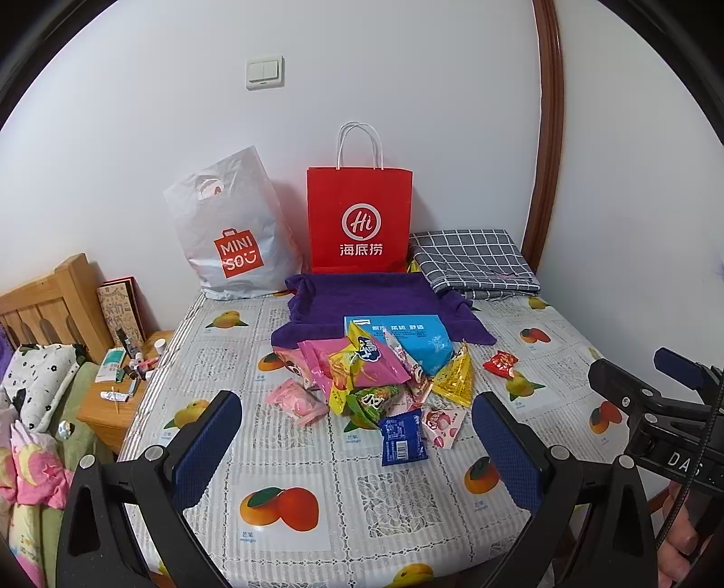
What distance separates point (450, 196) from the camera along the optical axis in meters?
0.683

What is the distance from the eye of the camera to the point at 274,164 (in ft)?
1.866

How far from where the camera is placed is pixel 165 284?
682 mm

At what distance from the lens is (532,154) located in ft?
2.020

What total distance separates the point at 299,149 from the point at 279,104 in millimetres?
125

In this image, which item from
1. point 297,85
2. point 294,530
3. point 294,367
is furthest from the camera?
point 297,85

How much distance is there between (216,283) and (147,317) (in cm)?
42.1

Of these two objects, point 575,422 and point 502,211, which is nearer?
point 575,422

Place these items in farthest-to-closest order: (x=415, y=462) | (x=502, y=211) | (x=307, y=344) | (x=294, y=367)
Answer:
1. (x=502, y=211)
2. (x=294, y=367)
3. (x=307, y=344)
4. (x=415, y=462)

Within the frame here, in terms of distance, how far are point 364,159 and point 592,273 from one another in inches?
26.91

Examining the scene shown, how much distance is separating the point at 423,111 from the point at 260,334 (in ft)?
2.086

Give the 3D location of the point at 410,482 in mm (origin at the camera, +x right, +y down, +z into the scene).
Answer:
(59, 184, 261)

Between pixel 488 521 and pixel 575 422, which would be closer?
pixel 488 521

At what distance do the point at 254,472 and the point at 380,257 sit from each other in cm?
50.8

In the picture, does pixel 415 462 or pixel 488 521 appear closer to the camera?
pixel 488 521

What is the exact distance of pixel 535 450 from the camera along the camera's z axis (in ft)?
0.211

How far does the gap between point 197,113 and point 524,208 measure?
37.91 inches

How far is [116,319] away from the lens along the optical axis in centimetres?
63.7

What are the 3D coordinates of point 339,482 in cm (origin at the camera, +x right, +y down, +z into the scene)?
(-1.9, 18.2, 26.2)

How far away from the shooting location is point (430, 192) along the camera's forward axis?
0.669m

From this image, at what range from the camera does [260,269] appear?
0.559 metres

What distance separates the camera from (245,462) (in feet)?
0.889

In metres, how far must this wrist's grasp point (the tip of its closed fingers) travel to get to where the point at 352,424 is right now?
0.223

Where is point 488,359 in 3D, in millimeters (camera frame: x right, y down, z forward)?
(229, 79, 439)

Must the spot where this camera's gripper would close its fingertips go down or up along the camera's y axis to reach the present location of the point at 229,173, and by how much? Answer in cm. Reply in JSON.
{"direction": "up", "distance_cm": 28.8}

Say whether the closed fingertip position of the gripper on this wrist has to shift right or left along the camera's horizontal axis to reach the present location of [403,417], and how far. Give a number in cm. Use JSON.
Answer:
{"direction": "right", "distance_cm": 5.4}

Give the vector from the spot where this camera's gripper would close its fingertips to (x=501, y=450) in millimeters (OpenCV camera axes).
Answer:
(50, 13, -52)
